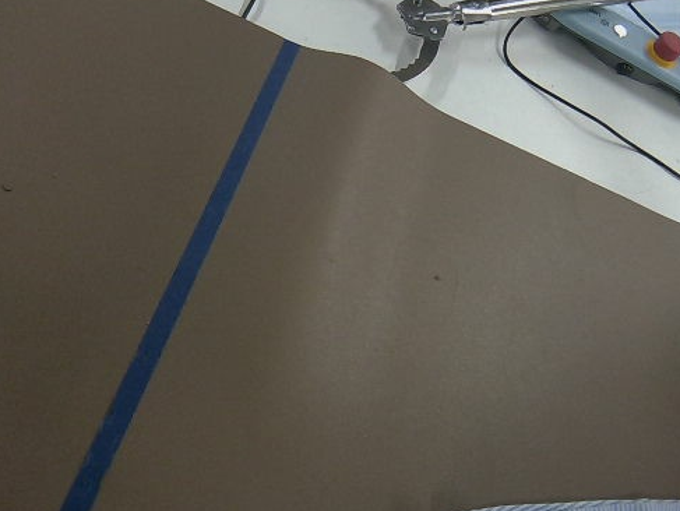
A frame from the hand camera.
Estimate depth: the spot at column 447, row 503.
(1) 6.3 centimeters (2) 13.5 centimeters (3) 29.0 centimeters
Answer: 3
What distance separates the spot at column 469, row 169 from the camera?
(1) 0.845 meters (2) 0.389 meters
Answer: 2
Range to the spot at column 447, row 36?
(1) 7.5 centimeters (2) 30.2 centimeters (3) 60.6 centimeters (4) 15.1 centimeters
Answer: 3
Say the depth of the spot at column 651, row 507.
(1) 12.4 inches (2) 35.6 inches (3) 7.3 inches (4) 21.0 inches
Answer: 1
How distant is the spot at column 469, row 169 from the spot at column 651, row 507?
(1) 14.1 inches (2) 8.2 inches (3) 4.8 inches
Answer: 2
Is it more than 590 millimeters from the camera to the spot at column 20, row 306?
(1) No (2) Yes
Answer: 1
